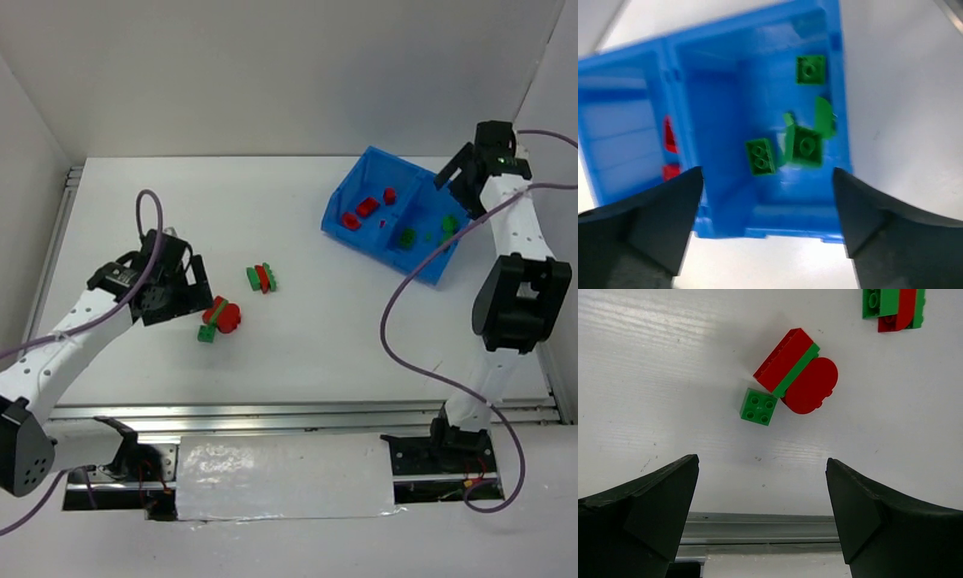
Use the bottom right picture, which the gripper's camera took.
The rounded red brick @ [811, 388] is on the left or the right of the end effector? right
Please estimate the fingertips' distance from the small green brick @ [758, 406]. (in centimeters) Number only. 10.9
What's the range from the camera to the rounded red brick @ [811, 388] (centimeters)? Number only. 24.0
